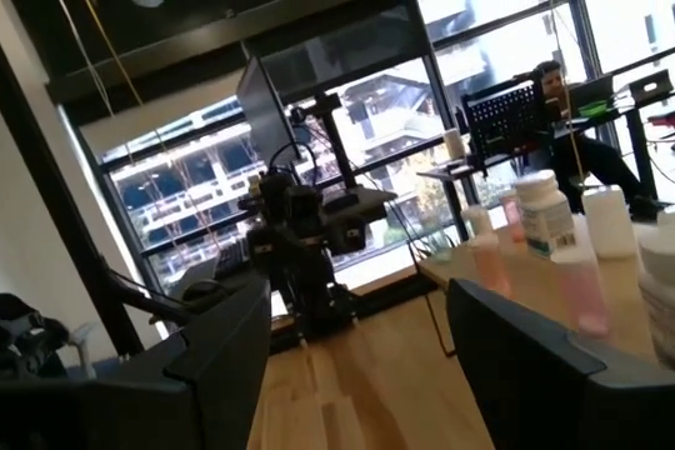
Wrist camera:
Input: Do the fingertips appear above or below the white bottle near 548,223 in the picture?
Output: Below.
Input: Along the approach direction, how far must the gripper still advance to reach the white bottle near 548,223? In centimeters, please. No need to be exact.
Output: 28
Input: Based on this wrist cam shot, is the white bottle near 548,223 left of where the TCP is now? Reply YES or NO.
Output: NO.
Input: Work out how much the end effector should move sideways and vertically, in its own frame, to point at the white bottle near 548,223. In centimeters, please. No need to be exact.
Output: right: 21, down: 8
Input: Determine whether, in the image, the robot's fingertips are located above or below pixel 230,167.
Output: Below.
